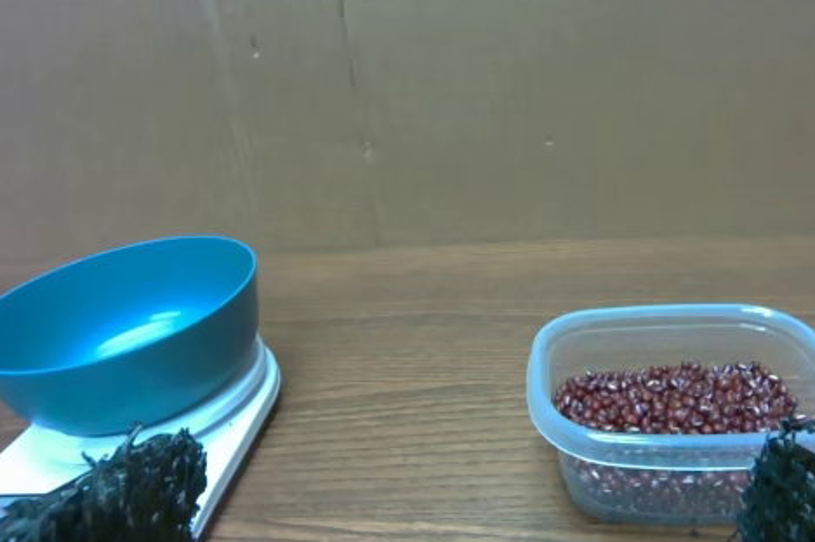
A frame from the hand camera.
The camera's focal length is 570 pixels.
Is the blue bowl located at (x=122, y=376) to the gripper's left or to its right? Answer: Left
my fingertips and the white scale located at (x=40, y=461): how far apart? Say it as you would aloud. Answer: Thirty-seven centimetres
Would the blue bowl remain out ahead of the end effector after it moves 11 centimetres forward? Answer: Yep
